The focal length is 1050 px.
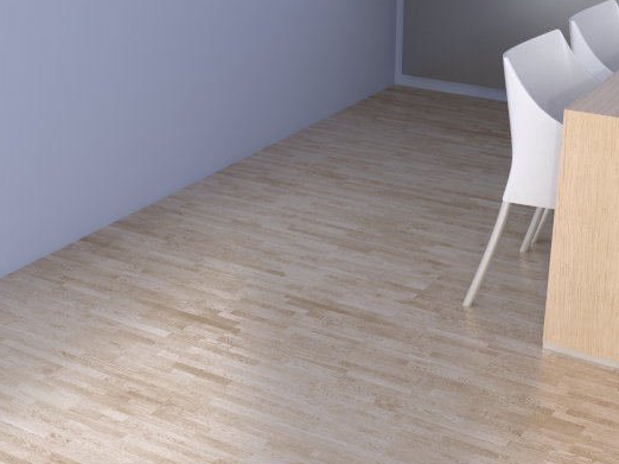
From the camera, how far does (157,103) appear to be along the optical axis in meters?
4.02

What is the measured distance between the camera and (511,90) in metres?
3.02

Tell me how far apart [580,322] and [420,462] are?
0.71 meters

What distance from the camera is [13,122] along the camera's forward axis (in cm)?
342

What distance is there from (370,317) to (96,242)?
1.11 metres

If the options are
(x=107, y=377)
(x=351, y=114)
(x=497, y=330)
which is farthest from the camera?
(x=351, y=114)

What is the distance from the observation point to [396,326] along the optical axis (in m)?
3.18

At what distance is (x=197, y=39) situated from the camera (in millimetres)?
4150

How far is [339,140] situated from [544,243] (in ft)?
4.49

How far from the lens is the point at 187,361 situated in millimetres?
2997

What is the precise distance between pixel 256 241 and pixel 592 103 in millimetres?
1396

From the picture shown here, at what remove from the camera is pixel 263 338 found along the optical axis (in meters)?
3.12

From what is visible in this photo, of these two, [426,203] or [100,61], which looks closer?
[100,61]

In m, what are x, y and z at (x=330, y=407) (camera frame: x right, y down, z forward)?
(0.05, 0.46, 2.77)

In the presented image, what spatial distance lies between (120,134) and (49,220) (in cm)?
44

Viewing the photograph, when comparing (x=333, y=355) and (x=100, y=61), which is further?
(x=100, y=61)

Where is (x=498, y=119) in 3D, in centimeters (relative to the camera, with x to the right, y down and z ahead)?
(92, -55, 511)

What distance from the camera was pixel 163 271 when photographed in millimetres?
3549

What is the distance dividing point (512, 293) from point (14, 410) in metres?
1.58

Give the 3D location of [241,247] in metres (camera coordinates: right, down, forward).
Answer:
(-0.24, 0.05, 3.73)

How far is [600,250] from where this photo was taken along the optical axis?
2.86m

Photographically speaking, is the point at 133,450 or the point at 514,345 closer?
the point at 133,450

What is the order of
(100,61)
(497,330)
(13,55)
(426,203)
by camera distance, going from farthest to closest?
(426,203)
(100,61)
(13,55)
(497,330)
